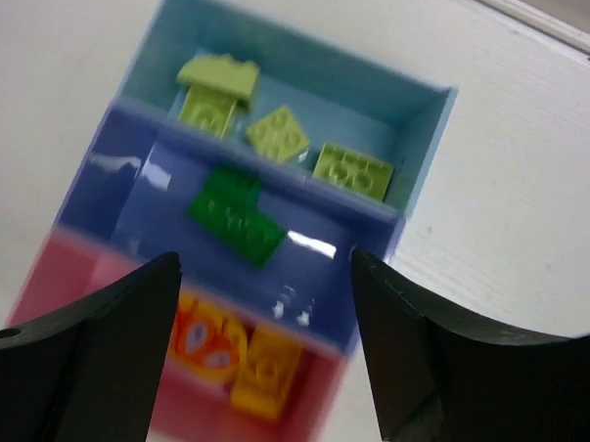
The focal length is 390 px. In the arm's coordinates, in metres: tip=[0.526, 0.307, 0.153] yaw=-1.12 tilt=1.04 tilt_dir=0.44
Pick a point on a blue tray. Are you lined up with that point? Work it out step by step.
Blue tray: pixel (351, 102)
Going straight down, the gripper lands at: (269, 266)
Offset right in the picture ≈ 0.055 m
Offset up in the picture ≈ 0.108 m
Picture right, in the arm's axes = (cos(yaw), sin(yaw)) = (cos(-1.12), sin(-1.12)) = (0.436, -0.900)
Picture up, in the arm's axes = (-sin(yaw), cos(yaw)) = (0.900, 0.436)
Move = offset right × picture right + offset up × picture up = 0.055 × (0.436, -0.900) + 0.108 × (0.900, 0.436) = (0.121, -0.002) m
Target = tip + move = (0.526, 0.307) + (0.121, -0.002) = (0.647, 0.305) m
Length of the move = √(0.121² + (-0.002)²) = 0.121 m
Lined up (within 0.02 m)? 0.121 ≥ 0.02, so no
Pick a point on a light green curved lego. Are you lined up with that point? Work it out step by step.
Light green curved lego: pixel (221, 74)
Going straight down, the gripper lands at: (269, 266)
Offset right in the picture ≈ -0.029 m
Offset up in the picture ≈ 0.119 m
Picture right, in the arm's axes = (cos(yaw), sin(yaw)) = (cos(-1.12), sin(-1.12)) = (0.436, -0.900)
Picture up, in the arm's axes = (-sin(yaw), cos(yaw)) = (0.900, 0.436)
Move = offset right × picture right + offset up × picture up = -0.029 × (0.436, -0.900) + 0.119 × (0.900, 0.436) = (0.094, 0.078) m
Target = tip + move = (0.526, 0.307) + (0.094, 0.078) = (0.620, 0.385) m
Length of the move = √(0.094² + 0.078²) = 0.122 m
Lined up (within 0.02 m)? 0.122 ≥ 0.02, so no
